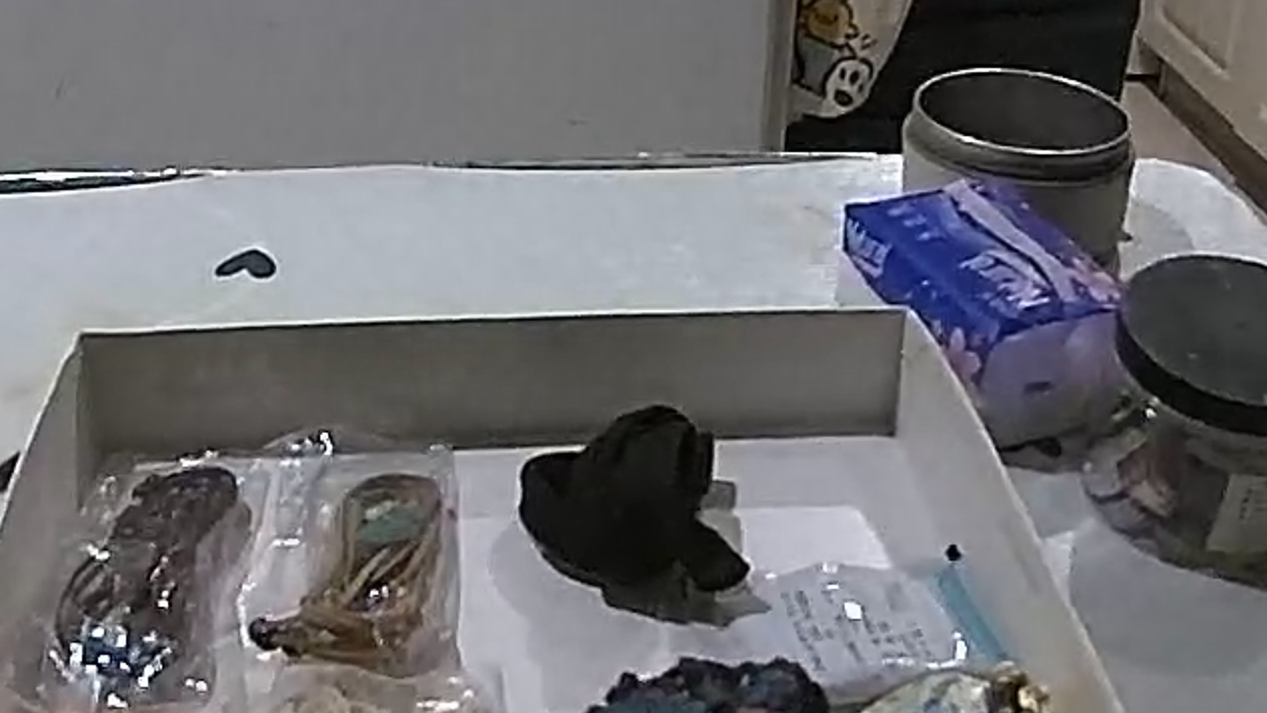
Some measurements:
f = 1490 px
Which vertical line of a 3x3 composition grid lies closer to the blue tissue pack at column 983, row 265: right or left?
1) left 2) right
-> 2
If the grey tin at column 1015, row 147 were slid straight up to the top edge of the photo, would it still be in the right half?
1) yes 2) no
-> 1
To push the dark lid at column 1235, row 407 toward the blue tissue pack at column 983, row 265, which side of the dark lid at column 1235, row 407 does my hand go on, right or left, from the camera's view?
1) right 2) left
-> 1
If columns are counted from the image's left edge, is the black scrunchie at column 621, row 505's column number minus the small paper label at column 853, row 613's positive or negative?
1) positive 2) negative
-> 2
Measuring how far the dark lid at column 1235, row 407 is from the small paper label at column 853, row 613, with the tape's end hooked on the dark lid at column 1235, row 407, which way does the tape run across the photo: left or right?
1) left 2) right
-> 1
